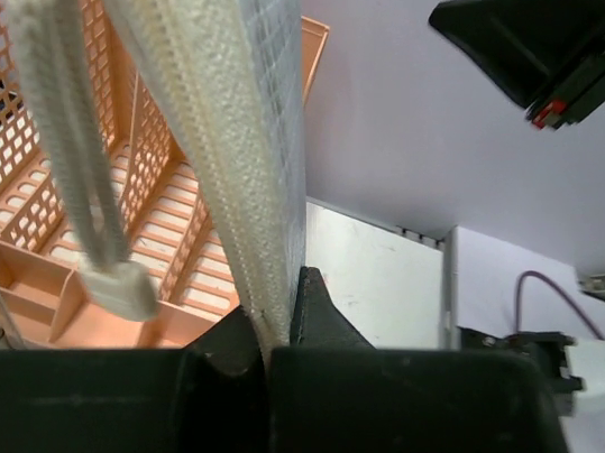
Measured from the camera, the spot at pixel (164, 258) is 53.9 cm away.
The range from the camera to the spot at pixel (144, 105) is 47.0 cm.
In this image, the spot at pixel (360, 118) is behind the spot at pixel (351, 12) by roughly 10.2 cm.
Behind the spot at pixel (97, 314), at a greater camera distance, sits the spot at pixel (385, 325), by 11.3 cm.
The distance from the spot at pixel (385, 325) to the spot at pixel (360, 118) is 28.2 cm.
The estimated distance from the spot at pixel (144, 105) to the spot at pixel (97, 314) is 22.6 cm.
In this image, the depth of the spot at pixel (238, 315) is roughly 9.8 cm.
